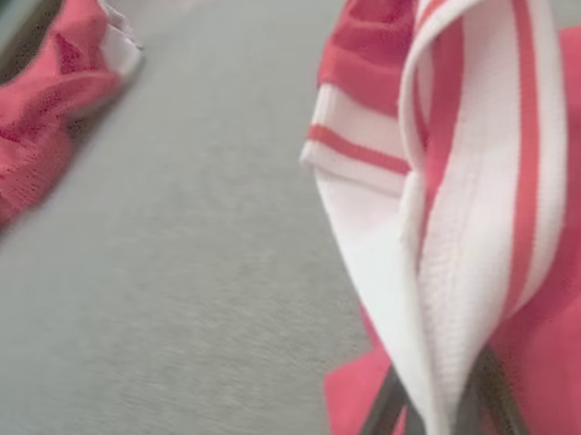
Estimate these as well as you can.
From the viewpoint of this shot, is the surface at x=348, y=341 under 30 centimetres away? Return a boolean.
true

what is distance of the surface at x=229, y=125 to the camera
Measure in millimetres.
322 millimetres

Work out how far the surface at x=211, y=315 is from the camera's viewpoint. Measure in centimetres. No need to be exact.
24 centimetres

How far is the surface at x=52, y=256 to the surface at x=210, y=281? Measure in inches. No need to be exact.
6 inches

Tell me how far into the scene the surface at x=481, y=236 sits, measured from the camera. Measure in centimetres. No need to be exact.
10 centimetres

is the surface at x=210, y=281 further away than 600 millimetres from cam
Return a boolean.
false

